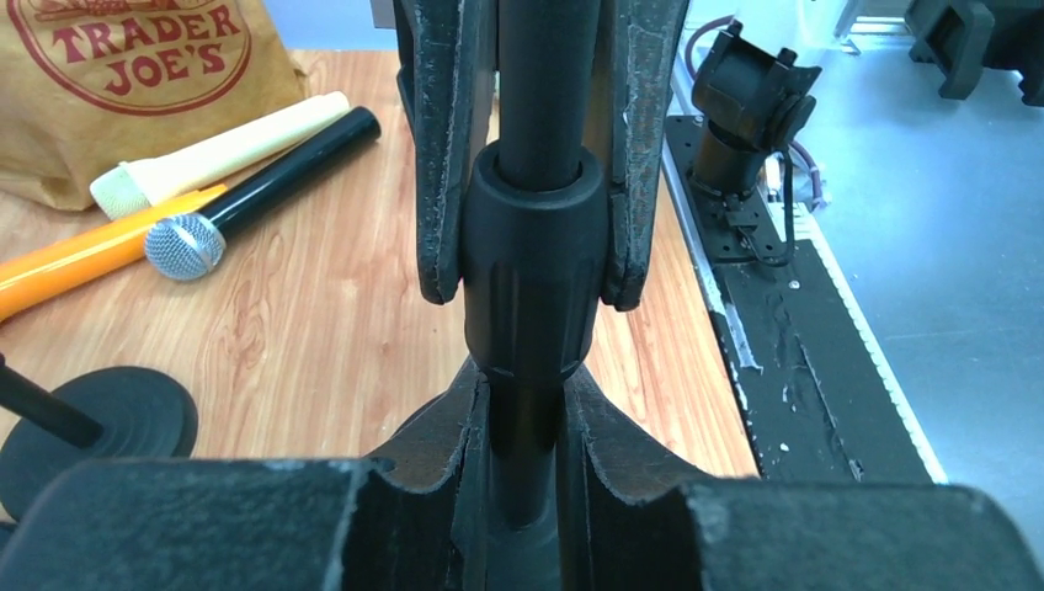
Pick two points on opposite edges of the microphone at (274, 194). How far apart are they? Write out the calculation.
Real size ≈ 22.9 cm
Edge pixels: (153, 265), (380, 134)
Apparent size = √((380 − 153)² + (265 − 134)²) = 262 px
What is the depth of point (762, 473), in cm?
36.7
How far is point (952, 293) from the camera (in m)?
0.47
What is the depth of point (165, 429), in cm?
34.3
